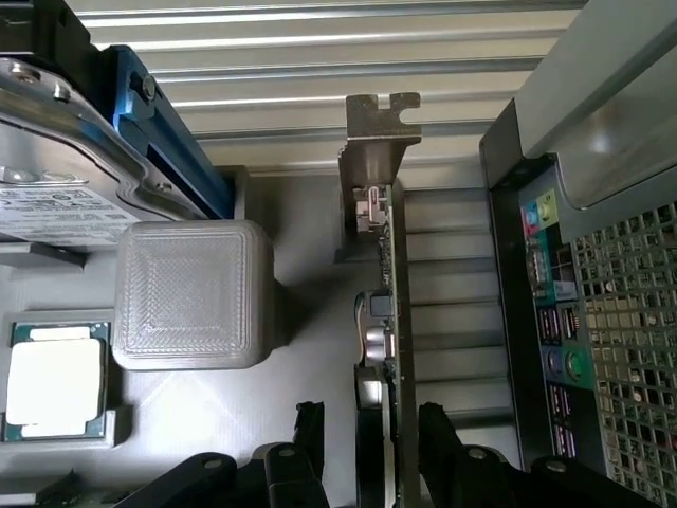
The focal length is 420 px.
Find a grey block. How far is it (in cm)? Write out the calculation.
Pixel: (190, 294)
Endpoints: (193, 221), (193, 369)
Size in pixels = 369 − 221 = 148 px
Physical size ≈ 2.8 cm
Distance = focal length × physical size ÷ size in pixels = 420 × 2.8 ÷ 148 = 7.9 cm
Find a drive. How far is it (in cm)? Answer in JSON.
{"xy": [52, 180], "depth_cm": 11.9}
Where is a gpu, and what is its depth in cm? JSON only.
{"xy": [387, 319], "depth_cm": 14.6}
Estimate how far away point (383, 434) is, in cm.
13.4
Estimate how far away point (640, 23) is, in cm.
11.1
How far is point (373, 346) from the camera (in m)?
0.147
